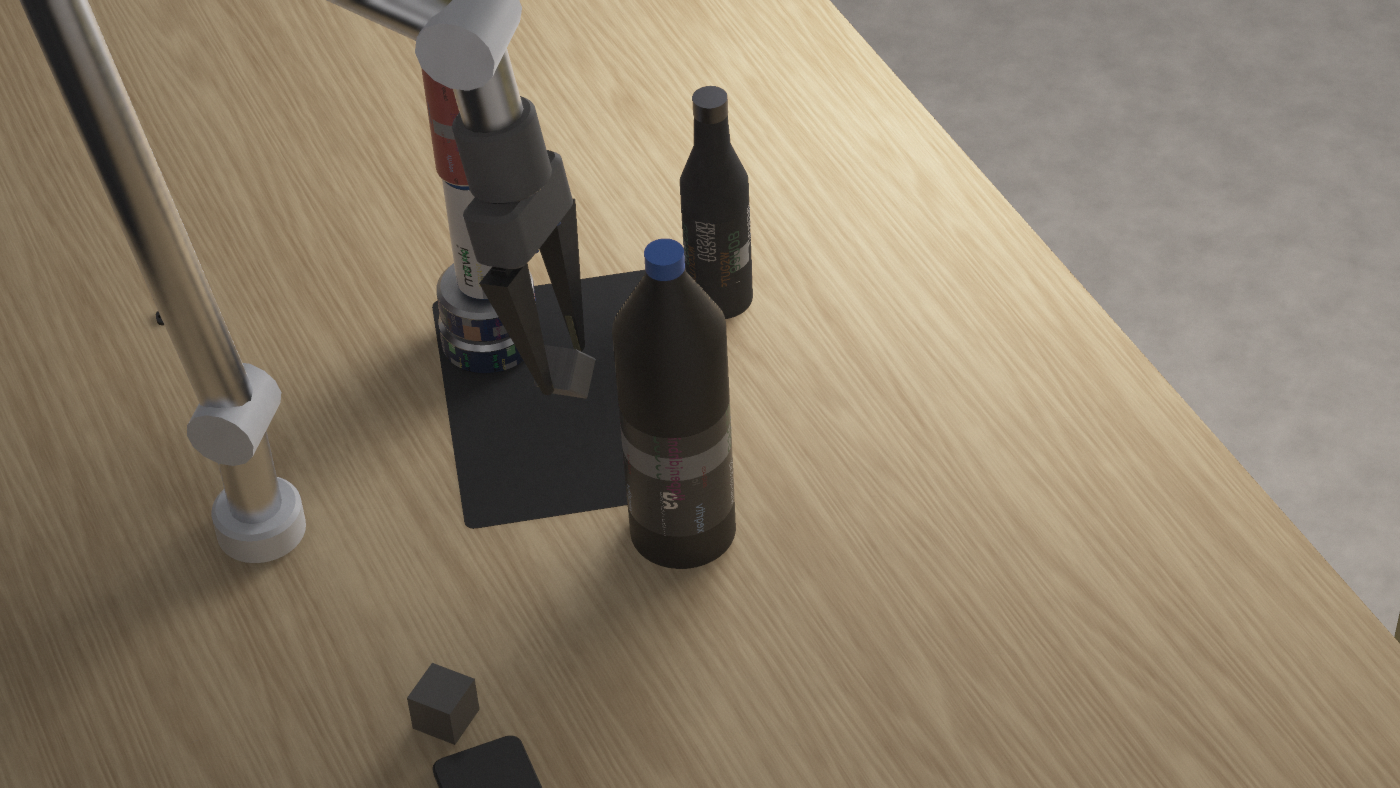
From the camera, how far is the cube near [443, 703]? No need to be exact. The camera's distance to the cube near [443, 703] comes out to 2.1 m.
Depth estimate for the block near [569, 371], please. No need to be exact. In this image, the depth of the block near [569, 371] is roughly 2.0 m.
Need depth of the bottle near [675, 414] from the camera. No need to be exact. Looking through the camera, the bottle near [675, 414] is about 2.1 m away.
Range to the surface at [251, 535]? No need to be exact. The distance from the camera to the surface at [251, 535] is 2.2 m.
Which is farther out, the surface at [825, 249] or the surface at [641, 290]? Checking the surface at [825, 249] against the surface at [641, 290], the farther from the camera turns out to be the surface at [825, 249].
What depth does the camera see the surface at [519, 62] at? No need to be exact. The depth of the surface at [519, 62] is 2.7 m.
Need to know how much deeper the surface at [1314, 27] is than the surface at [618, 153]. No need to be exact. How much farther the surface at [1314, 27] is than the surface at [618, 153] from the camera: 1.6 m.
What is the depth value of the surface at [785, 296]? No need to be exact. The estimated depth of the surface at [785, 296] from the camera is 2.5 m.
